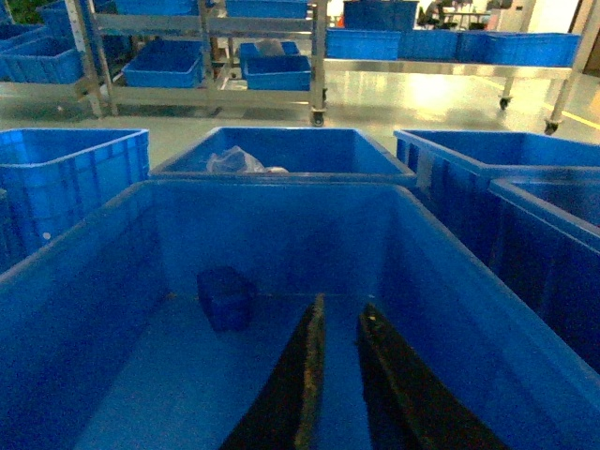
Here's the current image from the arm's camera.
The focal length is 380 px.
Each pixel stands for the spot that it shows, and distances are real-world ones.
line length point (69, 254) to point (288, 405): 29.4 centimetres
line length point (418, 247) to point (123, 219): 29.8 centimetres
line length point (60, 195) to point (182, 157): 18.8 centimetres
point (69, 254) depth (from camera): 29.4 centimetres
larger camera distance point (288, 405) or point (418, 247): point (418, 247)
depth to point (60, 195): 56.6 centimetres
